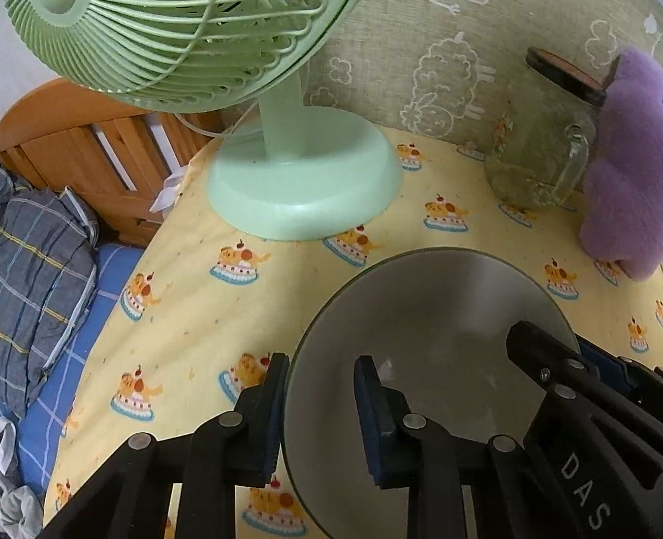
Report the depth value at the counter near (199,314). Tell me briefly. 18.5cm or so.
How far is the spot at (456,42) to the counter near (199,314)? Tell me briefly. About 31.3cm, straight-line.
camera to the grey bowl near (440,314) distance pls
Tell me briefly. About 12.7cm.
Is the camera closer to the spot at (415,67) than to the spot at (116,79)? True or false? false
